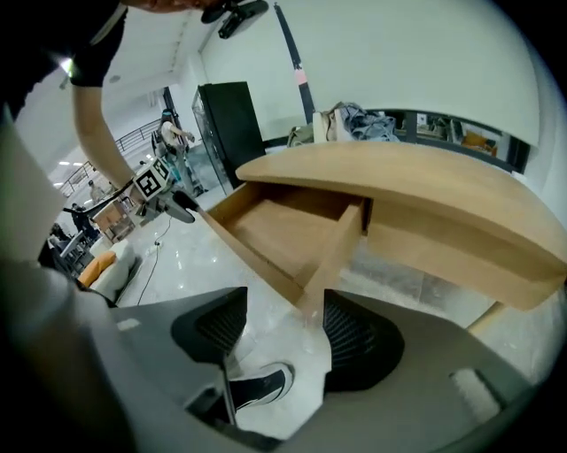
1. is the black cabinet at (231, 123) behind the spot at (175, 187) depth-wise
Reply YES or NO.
YES
